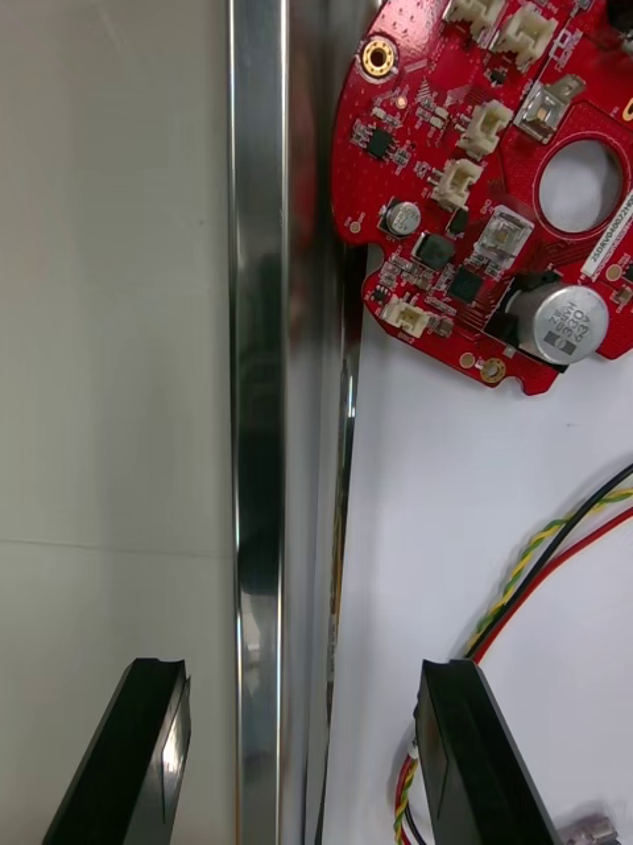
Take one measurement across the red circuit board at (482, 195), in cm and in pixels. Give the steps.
Real size ≈ 6.9 cm
Edge pixels: (482, 31), (482, 382)
Apparent size = 382 - 31 = 351 px
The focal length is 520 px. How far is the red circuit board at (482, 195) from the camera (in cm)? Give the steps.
Depth = focal length · real size / apparent size = 520 · 6.9 / 351 = 10.2 cm
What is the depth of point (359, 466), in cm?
13.5
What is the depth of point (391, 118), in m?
0.101
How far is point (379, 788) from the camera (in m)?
0.161
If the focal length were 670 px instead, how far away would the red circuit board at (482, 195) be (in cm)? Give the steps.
Depth = focal length · real size / apparent size = 670 · 6.9 / 351 = 13.2 cm
